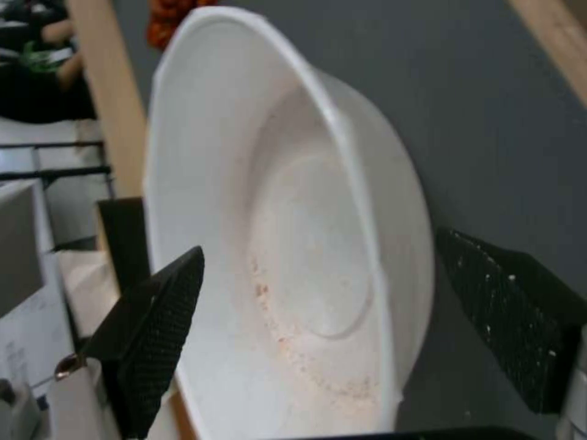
dist the surface at 255,55 to the surface at 280,290, in centimeters? Format: JSON

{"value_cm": 16.6}

Find the distance between the surface at 334,202 and the camera. In centimeters, please. Format: JSON

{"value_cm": 24.8}

which of the surface at 280,290 and the surface at 255,55 does the camera see from farther away
Format: JSON

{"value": "surface at 280,290"}

Which is further into the scene, the surface at 342,266 or the surface at 461,280? Format: JSON

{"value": "surface at 342,266"}

how far between the surface at 461,280 and the surface at 342,266
In centimeters, please. Format: JSON

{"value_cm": 15.3}

distance camera the surface at 336,297
In centimeters, please. Format: JSON

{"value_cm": 26.2}

Depth of the surface at 546,82 from the viewer, in centimeters? Format: JSON

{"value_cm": 14.4}

